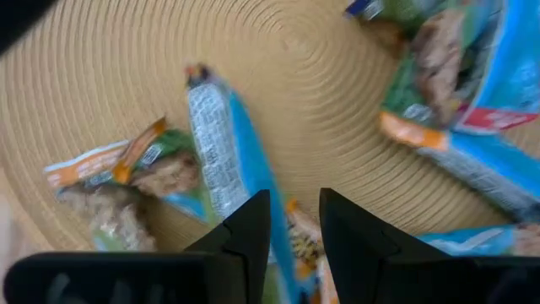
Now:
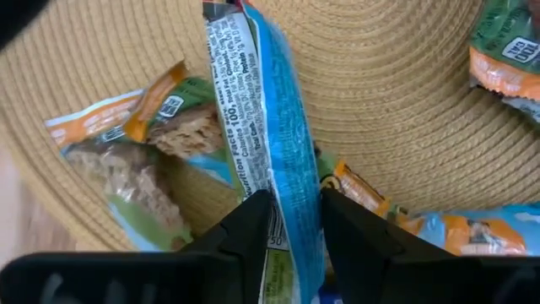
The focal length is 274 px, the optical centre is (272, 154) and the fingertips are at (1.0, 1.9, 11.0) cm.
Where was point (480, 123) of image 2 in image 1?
[403, 166]
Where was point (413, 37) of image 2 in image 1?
[346, 99]
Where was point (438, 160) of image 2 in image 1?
[372, 197]
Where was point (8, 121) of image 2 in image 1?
[8, 166]
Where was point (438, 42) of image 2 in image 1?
[365, 104]
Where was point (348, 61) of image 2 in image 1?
[296, 117]
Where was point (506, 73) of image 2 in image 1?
[411, 129]
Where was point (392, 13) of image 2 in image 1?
[329, 82]
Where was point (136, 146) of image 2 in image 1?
[120, 188]
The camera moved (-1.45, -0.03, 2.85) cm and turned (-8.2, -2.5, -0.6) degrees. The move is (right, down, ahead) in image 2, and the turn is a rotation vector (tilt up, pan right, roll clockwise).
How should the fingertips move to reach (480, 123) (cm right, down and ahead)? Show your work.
In image 1: (403, 166)
Lens distortion: small
Corrected for the turn = (403, 166) rotated by (8.2, 2.5, 0.6) degrees = (419, 128)
Shift in x = 419 − 480 = -61 px
Pixels from centre = 419 − 272 = 147 px
Depth = (focal length × move right − pixels from centre × move ahead) / shift = (274 × (-1.45) − 147 × 2.85) / (-61) = (-397.3 − 418.95) / (-61) = -816.25 / (-61) = 13.4 cm
Right of the camera = (x − centre x) × depth / focal length = (480 − 272) × 13.4 / 274 = 10.2 cm
Down from the camera = (y − centre y) × depth / focal length = (123 − 154) × 13.4 / 274 = -1.5 cm
From the fingertips = (right, down, depth) − fingertips = (10.2, -1.5, 13.4) − (1.0, 1.9, 11.0) = (9.2, -3.4, 2.4) cm
Between the fingers? no
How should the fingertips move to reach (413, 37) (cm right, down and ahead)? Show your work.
In image 1: (346, 99)
Lens distortion: small
Corrected for the turn = (346, 99) rotated by (8.2, 2.5, 0.6) degrees = (363, 57)
Shift in x = 363 − 413 = -50 px
Pixels from centre = 363 − 272 = 91 px
Depth = (focal length × move right − pixels from centre × move ahead) / shift = (274 × (-1.45) − 91 × 2.85) / (-50) = (-397.3 − 259.35) / (-50) = -656.65 / (-50) = 13.1 cm
Right of the camera = (x − centre x) × depth / focal length = (413 − 272) × 13.1 / 274 = 6.7 cm
Down from the camera = (y − centre y) × depth / focal length = (37 − 154) × 13.1 / 274 = -5.6 cm
From the fingertips = (right, down, depth) − fingertips = (6.7, -5.6, 13.1) − (1.0, 1.9, 11.0) = (5.7, -7.5, 2.1) cm
Between the fingers? no
